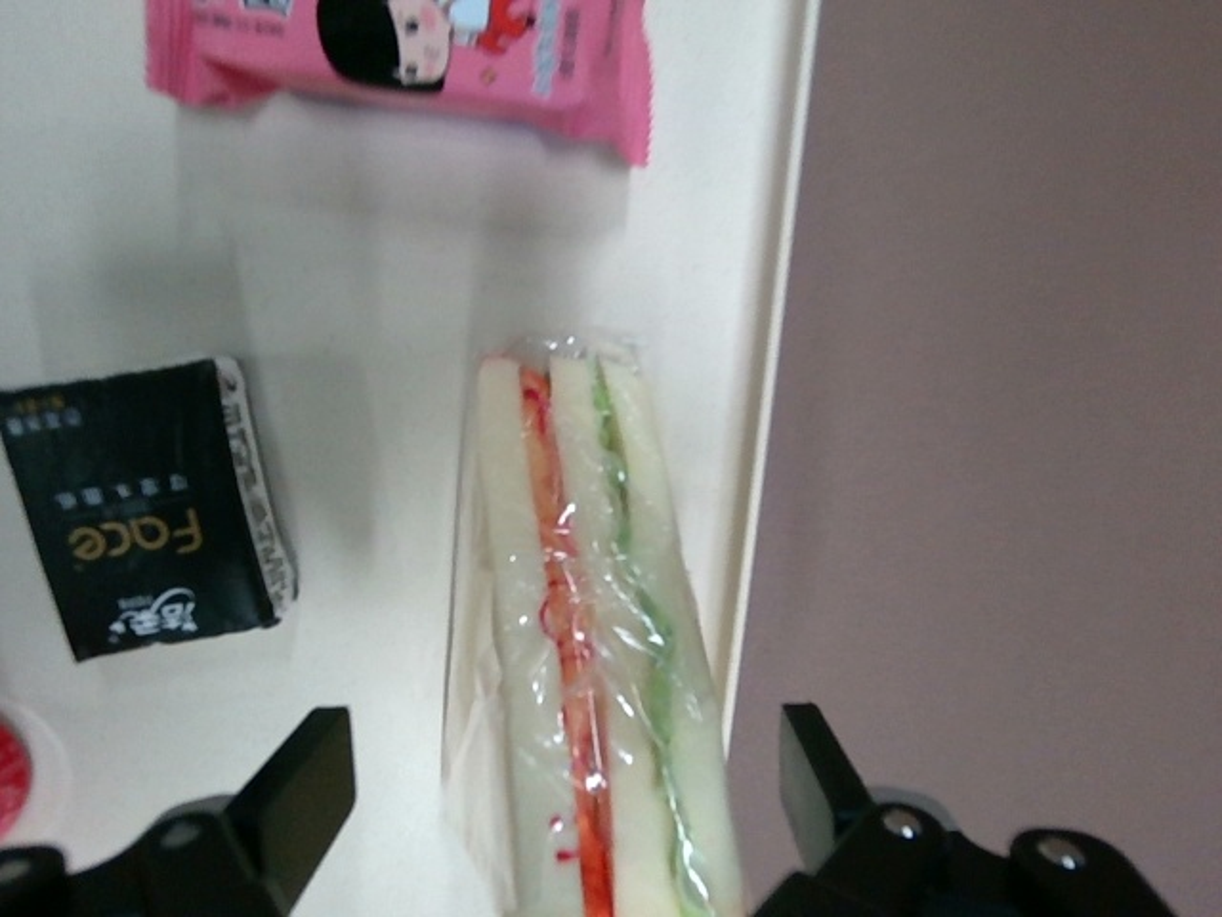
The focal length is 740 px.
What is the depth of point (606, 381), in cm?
20.5
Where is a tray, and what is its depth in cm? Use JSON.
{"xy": [401, 287], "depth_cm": 20.8}
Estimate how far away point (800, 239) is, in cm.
22.1
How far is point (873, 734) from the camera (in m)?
0.249
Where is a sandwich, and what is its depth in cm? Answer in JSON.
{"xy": [581, 669], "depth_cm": 16.0}
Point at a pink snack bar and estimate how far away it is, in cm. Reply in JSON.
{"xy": [409, 56], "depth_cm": 16.6}
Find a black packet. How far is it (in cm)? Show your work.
Location: (153, 505)
Opposite edges: (113, 376), (187, 641)
Apparent size = √((187 - 113)² + (641 - 376)²) = 275 px
True size ≈ 6.9 cm
Depth = focal length × true size / apparent size = 740 × 6.9 / 275 = 18.6 cm
